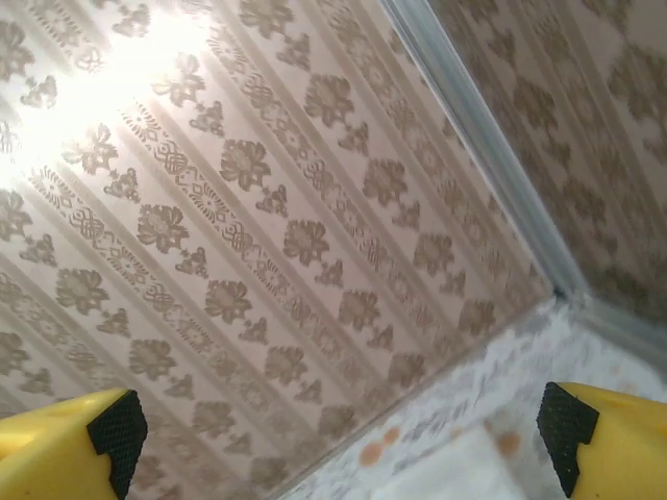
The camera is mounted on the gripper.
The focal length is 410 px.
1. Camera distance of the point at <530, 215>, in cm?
Close to 58.6 cm.
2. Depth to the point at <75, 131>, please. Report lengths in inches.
Roughly 19.6 in.
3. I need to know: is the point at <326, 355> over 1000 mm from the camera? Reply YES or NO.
NO
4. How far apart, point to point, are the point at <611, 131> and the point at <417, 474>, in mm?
~441 mm
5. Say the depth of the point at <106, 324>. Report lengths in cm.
Maybe 56.3 cm.
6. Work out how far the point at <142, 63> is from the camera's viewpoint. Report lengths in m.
The point at <142, 63> sits about 0.488 m away.
